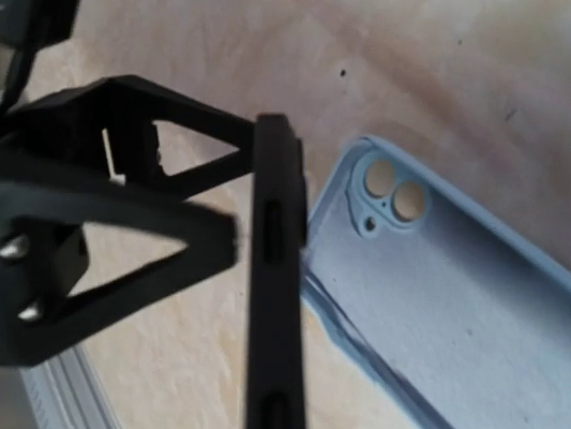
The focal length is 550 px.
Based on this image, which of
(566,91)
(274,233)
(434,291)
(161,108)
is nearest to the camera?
(274,233)

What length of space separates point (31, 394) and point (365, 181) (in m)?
0.41

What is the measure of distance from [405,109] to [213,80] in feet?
0.44

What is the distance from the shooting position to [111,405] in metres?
0.36

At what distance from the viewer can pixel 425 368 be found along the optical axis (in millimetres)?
194

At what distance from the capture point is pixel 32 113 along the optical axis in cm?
19.2

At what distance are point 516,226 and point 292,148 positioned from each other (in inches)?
4.00

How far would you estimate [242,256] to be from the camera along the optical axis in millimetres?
277

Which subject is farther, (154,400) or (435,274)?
(154,400)

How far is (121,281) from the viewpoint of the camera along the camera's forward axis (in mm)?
155

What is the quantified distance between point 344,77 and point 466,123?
0.217ft

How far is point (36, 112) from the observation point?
19.2 centimetres

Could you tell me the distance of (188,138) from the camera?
12.68 inches

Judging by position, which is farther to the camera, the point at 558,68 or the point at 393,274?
the point at 393,274

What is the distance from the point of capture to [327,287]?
233mm

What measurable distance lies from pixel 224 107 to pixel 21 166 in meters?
0.17

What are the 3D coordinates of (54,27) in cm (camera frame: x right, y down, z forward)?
(-8.1, -6.7, 17.9)

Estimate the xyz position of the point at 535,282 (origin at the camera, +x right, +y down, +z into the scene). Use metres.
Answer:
(0.081, 0.022, 0.169)

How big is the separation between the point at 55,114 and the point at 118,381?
0.744 ft

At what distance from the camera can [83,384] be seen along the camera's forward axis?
397 millimetres

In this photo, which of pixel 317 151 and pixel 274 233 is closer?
pixel 274 233

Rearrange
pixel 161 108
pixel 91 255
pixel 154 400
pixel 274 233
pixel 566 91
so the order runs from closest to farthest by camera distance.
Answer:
1. pixel 274 233
2. pixel 566 91
3. pixel 161 108
4. pixel 154 400
5. pixel 91 255

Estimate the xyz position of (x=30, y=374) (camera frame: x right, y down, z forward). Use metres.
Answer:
(-0.242, 0.152, 0.476)
